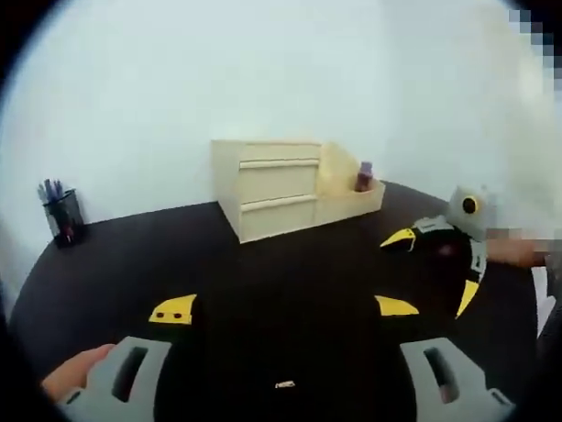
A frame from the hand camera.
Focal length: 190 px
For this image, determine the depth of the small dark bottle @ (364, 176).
410 mm.
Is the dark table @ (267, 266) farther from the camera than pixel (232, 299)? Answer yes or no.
Yes.
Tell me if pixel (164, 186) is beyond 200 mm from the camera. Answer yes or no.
Yes.
